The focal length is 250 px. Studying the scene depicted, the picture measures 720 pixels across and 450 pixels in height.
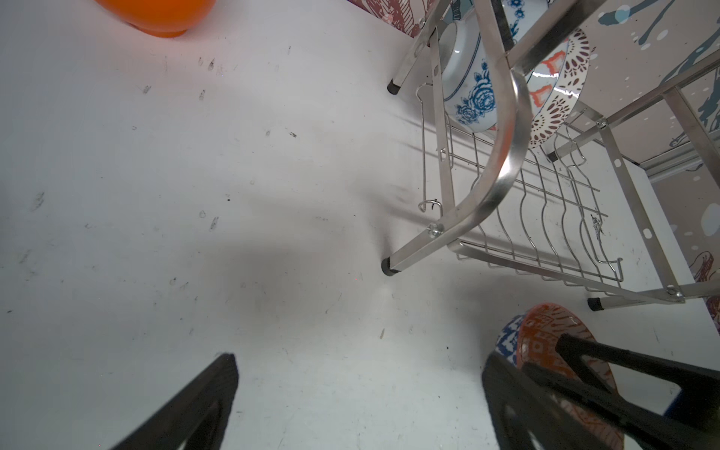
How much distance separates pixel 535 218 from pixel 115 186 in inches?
18.00

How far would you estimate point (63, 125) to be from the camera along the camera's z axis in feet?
0.588

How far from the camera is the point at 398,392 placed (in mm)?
202

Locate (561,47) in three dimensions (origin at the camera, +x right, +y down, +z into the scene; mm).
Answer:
(166, -131, 207)

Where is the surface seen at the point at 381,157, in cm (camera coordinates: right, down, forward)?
(2.6, -6.5, 28.6)

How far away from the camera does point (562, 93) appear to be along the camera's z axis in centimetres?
22.6

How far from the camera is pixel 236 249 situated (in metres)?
0.194

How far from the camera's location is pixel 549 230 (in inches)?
14.13

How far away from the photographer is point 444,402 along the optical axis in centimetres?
21.4

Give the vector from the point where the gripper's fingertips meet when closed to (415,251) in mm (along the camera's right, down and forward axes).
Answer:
(44, -28, 98)

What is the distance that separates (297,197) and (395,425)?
0.189 m

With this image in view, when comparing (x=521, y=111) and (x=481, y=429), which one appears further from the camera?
(x=481, y=429)

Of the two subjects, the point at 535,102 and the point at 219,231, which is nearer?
the point at 219,231

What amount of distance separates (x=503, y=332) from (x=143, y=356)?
268 millimetres

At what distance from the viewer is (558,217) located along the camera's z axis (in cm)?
38.1

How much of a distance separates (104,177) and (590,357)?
383mm

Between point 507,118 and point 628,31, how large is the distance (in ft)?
1.741

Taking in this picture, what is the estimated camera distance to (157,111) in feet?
0.684

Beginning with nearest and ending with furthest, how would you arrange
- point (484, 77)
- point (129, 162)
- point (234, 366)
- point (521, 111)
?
point (234, 366) → point (521, 111) → point (129, 162) → point (484, 77)

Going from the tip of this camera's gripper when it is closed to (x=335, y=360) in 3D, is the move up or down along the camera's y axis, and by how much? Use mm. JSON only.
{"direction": "down", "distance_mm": 50}

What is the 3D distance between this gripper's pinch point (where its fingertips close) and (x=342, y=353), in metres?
0.113

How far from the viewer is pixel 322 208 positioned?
0.235m

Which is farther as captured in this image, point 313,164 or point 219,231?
point 313,164

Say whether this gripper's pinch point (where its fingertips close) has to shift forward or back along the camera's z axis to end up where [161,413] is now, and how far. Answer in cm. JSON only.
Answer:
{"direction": "back", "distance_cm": 2.8}

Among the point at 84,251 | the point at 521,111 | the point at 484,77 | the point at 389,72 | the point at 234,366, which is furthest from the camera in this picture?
the point at 389,72

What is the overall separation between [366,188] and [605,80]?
0.566m

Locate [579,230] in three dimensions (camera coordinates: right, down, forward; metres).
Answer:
(0.341, 0.016, 0.389)
